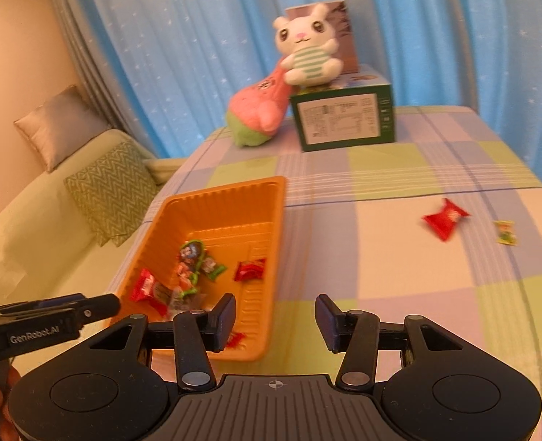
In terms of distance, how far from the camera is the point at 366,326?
8.1cm

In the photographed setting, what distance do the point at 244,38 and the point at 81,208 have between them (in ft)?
3.370

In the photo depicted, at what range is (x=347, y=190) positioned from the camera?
0.437 metres

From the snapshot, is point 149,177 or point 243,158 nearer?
point 243,158

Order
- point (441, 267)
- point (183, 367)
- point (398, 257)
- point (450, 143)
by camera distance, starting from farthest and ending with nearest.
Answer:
point (450, 143), point (398, 257), point (441, 267), point (183, 367)

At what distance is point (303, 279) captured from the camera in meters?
0.334

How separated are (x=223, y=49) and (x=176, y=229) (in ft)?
2.412

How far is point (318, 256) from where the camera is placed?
1.164 ft

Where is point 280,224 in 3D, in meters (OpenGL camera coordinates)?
(0.011, -0.005, -0.324)

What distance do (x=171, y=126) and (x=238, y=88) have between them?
1.723 ft

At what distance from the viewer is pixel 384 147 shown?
0.507m

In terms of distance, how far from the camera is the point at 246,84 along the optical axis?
0.901 metres

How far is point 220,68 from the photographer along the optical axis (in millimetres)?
901

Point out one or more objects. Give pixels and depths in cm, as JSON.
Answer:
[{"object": "small green-yellow candy", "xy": [506, 231], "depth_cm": 27.0}, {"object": "red snack", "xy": [445, 218], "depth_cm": 31.2}, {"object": "checked counter", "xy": [385, 274], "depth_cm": 30.3}]

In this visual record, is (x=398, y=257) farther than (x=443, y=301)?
Yes

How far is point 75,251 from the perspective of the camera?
1.092 meters

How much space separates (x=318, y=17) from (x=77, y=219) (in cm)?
128.7

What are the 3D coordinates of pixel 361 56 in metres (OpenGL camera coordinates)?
(0.250, 0.459, -0.632)
